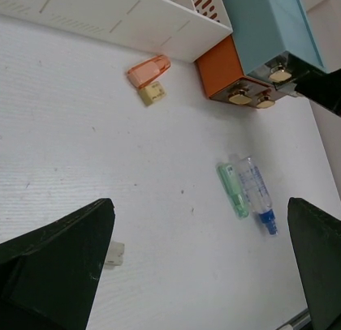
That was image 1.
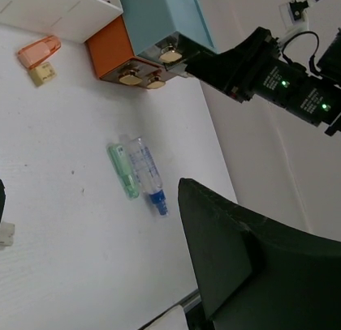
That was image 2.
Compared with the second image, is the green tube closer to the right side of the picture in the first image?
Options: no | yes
yes
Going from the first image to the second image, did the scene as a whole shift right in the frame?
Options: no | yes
no
